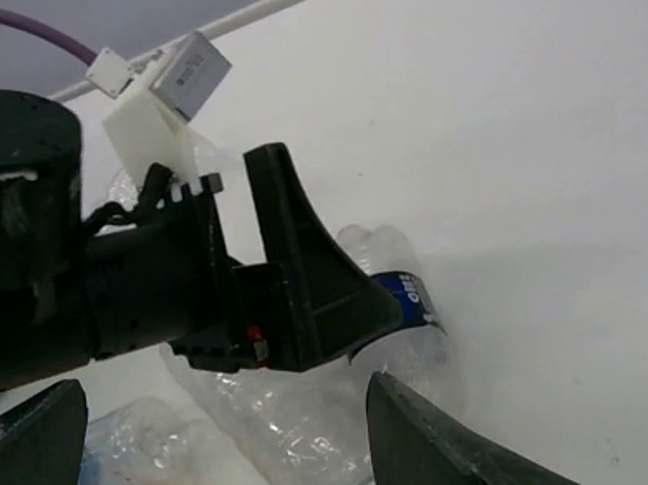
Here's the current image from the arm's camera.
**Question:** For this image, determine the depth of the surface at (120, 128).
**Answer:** 29.0 centimetres

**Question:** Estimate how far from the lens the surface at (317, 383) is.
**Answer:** 38.6 centimetres

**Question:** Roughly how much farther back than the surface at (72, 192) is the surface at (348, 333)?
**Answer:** 8.5 centimetres

